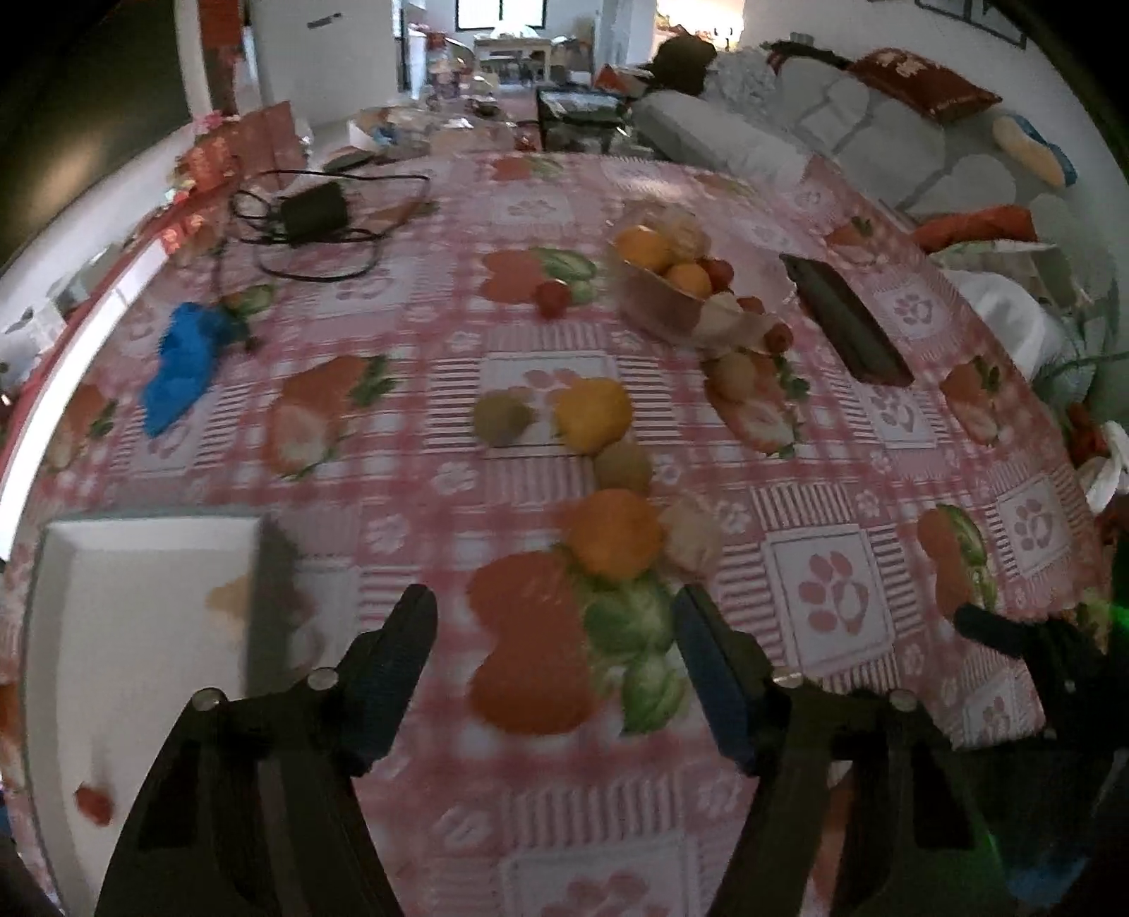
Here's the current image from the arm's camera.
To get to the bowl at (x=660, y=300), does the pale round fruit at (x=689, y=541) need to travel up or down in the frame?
up

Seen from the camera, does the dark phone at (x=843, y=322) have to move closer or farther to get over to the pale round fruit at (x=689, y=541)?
closer

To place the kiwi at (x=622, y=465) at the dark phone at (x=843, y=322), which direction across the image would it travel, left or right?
right

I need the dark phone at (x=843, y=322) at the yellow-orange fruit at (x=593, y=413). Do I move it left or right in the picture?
left

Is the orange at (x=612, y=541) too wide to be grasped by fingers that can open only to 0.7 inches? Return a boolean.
true

